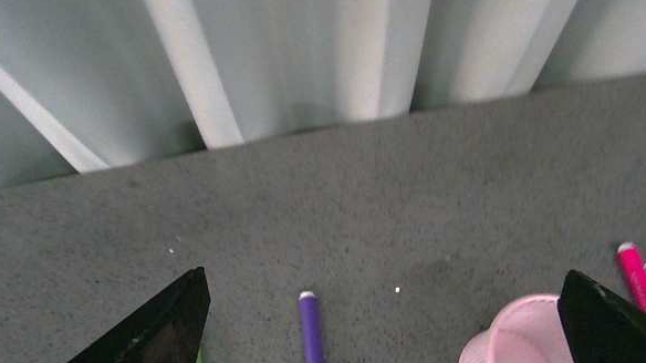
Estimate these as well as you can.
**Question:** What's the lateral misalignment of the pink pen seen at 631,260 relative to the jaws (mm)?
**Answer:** 267 to the right

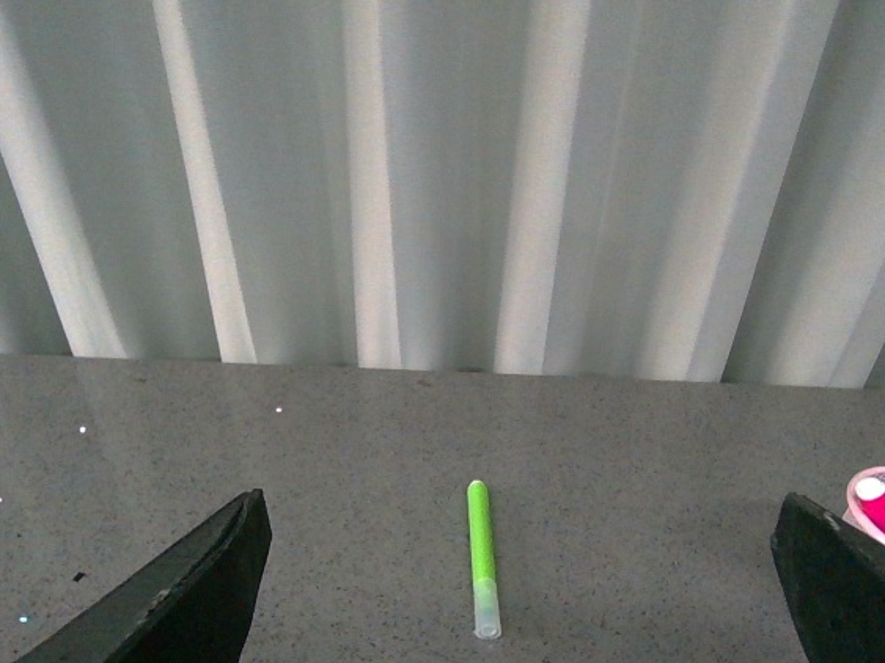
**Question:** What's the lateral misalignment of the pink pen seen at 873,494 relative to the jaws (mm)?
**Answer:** 248 to the right

